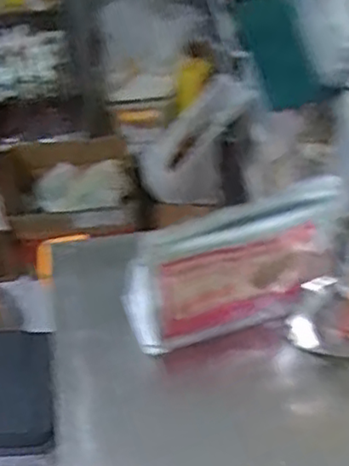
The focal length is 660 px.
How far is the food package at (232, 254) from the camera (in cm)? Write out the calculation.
Endpoints: (122, 306), (333, 234)
Real span ≈ 22.5 cm
Span in the image = sqrt((333 - 122)^2 + (306 - 234)^2) = 223 px
Depth = focal length * real span / span in the image = 660 * 22.5 / 223 = 66.6 cm
